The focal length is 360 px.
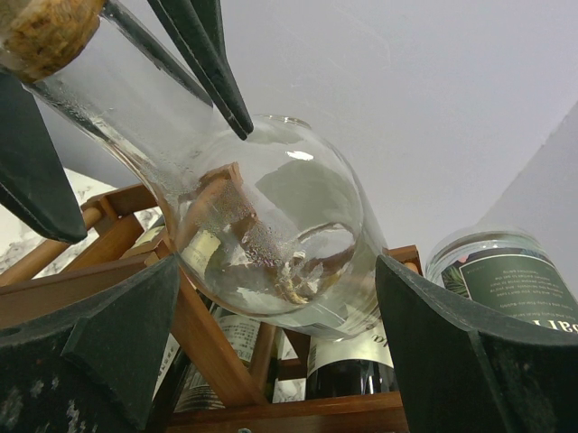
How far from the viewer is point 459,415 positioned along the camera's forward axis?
7.6 cm

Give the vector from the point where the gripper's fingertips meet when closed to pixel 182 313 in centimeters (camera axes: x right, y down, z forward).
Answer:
(-4.4, 2.4, 1.4)

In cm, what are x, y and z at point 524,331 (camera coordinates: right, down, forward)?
(4.6, 2.2, 6.9)

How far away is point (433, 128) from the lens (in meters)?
0.549

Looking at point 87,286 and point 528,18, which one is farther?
point 528,18

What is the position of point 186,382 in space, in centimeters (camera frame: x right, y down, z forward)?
(-6.1, 9.5, 20.4)

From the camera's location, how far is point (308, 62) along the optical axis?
0.495 m

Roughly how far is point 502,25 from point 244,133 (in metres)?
0.534

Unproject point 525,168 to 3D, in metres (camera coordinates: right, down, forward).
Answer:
(0.391, -0.085, 0.587)

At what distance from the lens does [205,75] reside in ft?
0.284

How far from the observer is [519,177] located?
1.944 ft

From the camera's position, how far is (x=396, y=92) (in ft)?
1.703

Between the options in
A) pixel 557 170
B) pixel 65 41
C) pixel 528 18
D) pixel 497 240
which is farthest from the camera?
pixel 557 170

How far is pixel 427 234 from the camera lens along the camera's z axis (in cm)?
65.7

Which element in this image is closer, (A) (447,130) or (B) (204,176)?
(B) (204,176)

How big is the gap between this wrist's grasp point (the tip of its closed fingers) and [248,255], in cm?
1.6

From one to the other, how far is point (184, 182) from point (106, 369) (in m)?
0.063

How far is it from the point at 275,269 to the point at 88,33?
0.098m

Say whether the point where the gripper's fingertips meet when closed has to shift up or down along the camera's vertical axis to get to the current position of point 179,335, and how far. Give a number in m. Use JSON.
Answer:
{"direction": "down", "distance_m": 0.037}

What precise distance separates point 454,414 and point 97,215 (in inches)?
10.43

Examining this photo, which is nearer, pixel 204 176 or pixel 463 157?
pixel 204 176

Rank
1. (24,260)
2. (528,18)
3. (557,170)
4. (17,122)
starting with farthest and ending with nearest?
(557,170) → (528,18) → (24,260) → (17,122)

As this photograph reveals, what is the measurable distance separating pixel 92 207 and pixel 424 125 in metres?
0.474

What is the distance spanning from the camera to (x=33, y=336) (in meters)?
0.073

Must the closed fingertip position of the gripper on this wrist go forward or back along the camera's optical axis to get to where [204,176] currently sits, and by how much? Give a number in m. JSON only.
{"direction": "back", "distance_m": 0.024}

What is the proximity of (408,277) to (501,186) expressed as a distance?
0.595 metres

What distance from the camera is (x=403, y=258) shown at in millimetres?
261
